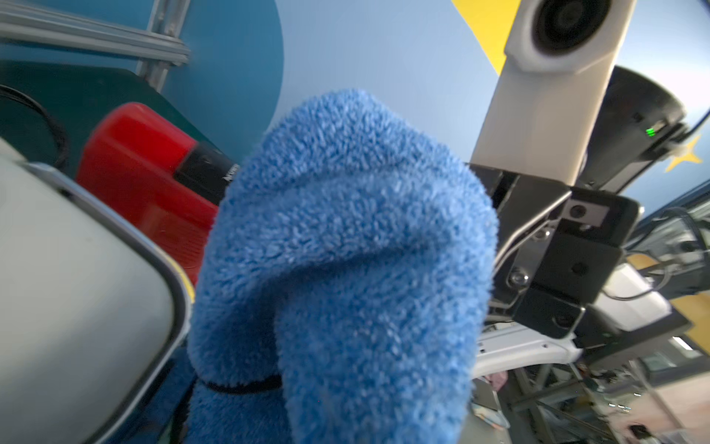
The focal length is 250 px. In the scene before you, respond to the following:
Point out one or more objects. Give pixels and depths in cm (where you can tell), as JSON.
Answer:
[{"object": "red-and-black machine", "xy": [145, 173], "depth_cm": 19.8}, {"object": "fluffy blue cloth", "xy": [346, 250]}]

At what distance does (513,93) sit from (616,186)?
0.124m

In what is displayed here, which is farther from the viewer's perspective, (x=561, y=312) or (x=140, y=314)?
(x=561, y=312)

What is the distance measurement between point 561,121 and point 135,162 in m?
0.276

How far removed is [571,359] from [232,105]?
761mm

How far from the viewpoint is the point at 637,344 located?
1.065 feet

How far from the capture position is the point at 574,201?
0.384 feet

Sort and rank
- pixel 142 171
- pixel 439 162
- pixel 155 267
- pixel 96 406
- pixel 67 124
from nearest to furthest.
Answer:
pixel 439 162 → pixel 96 406 → pixel 155 267 → pixel 142 171 → pixel 67 124

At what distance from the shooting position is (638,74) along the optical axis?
0.490ft

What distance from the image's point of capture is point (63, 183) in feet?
0.315

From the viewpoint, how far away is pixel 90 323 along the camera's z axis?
79 mm

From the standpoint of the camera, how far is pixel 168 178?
0.204m

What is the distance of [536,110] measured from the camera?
0.115 m

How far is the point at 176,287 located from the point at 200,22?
598 mm

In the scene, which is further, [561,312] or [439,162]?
[561,312]

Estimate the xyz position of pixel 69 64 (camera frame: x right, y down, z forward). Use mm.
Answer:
(-441, -236, 386)

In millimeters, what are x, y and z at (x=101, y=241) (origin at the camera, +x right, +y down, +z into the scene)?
(-94, 5, 93)

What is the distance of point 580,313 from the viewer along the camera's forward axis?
121mm
